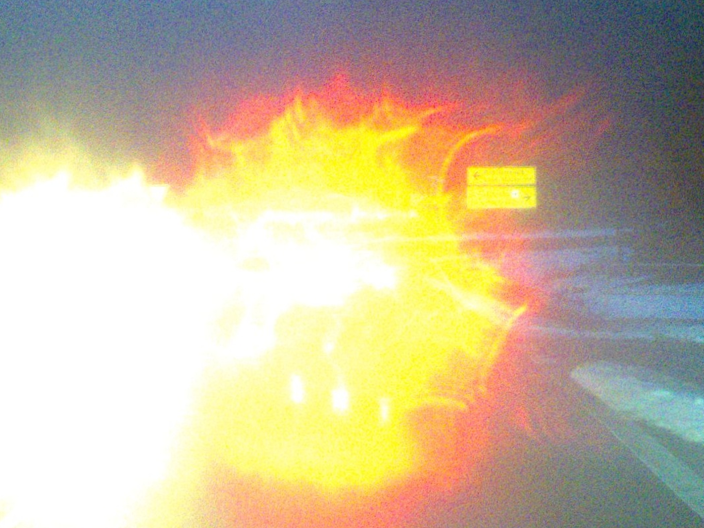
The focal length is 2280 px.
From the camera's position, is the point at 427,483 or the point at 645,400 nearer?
the point at 427,483

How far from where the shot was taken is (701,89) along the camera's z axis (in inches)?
1416

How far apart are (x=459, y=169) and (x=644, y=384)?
5147 centimetres

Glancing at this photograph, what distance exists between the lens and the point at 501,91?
72664mm

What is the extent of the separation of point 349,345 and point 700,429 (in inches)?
606

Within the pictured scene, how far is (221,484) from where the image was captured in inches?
580

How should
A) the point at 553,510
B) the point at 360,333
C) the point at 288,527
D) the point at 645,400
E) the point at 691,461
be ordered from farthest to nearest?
1. the point at 553,510
2. the point at 360,333
3. the point at 645,400
4. the point at 691,461
5. the point at 288,527

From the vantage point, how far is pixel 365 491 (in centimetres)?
1476

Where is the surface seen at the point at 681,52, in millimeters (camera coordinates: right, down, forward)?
(5243, -3347, 36395)

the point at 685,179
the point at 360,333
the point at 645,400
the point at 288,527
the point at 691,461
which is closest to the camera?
the point at 288,527

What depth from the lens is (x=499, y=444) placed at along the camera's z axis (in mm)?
72912

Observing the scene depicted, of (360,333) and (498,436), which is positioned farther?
(498,436)

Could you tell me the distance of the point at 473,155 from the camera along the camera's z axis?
2872 inches

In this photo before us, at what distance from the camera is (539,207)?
72781mm

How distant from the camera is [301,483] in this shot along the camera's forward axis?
1487 centimetres

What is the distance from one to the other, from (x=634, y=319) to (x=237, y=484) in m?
23.9

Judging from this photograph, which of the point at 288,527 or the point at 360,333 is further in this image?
the point at 360,333

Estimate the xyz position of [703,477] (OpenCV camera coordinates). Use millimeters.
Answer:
(2342, 1412, 15236)

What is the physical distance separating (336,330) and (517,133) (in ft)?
132

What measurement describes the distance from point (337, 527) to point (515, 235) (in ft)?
199

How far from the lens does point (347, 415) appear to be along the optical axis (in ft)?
108

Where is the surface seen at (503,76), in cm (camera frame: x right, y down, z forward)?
(480, -593, 7259)

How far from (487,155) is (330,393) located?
40428 mm
